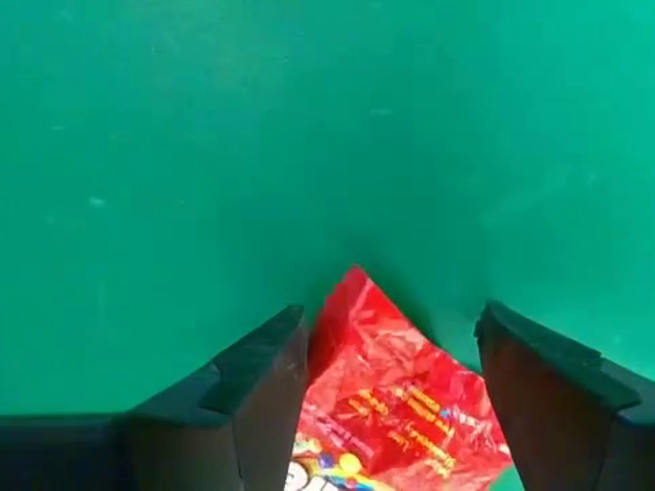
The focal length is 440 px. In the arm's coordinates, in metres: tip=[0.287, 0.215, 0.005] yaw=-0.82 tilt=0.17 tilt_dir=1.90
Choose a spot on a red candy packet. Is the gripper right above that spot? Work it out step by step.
Red candy packet: pixel (388, 396)
Where the gripper would land: (399, 320)
Offset right in the picture: about -0.002 m
Offset up in the picture: about -0.016 m
Picture right, in the arm's axes = (cos(yaw), sin(yaw)) = (cos(-0.82), sin(-0.82)) = (0.682, -0.731)
Picture up, in the arm's axes = (-sin(yaw), cos(yaw)) = (0.731, 0.682)
Move = offset right * picture right + offset up * picture up = -0.002 * (0.682, -0.731) + (-0.016) * (0.731, 0.682) = (-0.013, -0.009) m
Target = tip + move = (0.287, 0.215) + (-0.013, -0.009) = (0.274, 0.206) m
Length of the move = sqrt((-0.013)^2 + (-0.009)^2) = 0.016 m
Lined up (within 0.02 m)? 0.016 < 0.02, so yes
